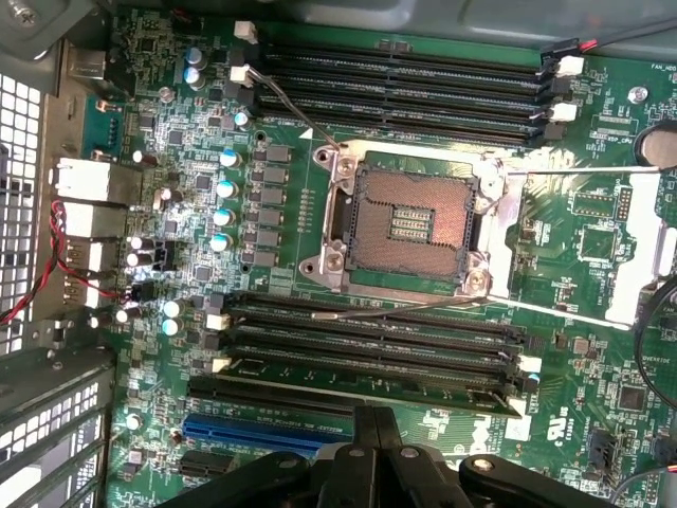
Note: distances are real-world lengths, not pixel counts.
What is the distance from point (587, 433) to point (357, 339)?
127 mm

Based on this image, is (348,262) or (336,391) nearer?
(336,391)

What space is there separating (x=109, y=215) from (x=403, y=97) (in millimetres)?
153

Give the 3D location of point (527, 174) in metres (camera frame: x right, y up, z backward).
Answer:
(0.086, 0.039, -0.188)

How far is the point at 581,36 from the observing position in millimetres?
187

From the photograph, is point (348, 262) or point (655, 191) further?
point (348, 262)

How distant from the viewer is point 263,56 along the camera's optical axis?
0.646 ft

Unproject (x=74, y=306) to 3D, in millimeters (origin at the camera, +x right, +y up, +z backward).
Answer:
(-132, -24, -207)

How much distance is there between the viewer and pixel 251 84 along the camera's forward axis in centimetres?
19.4

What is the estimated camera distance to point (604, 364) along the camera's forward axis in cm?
20.7

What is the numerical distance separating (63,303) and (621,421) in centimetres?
28.3

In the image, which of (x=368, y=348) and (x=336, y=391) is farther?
(x=368, y=348)

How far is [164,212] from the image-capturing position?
0.214m

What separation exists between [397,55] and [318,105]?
0.045 m

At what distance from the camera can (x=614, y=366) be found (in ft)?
0.678

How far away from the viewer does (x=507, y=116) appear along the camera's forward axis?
19.9 cm

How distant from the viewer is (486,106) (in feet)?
0.658

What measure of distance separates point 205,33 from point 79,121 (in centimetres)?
7.5

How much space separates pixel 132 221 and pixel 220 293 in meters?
0.064

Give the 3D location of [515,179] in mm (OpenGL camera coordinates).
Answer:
(82, 37, -192)

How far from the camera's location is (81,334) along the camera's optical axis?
21.2 cm
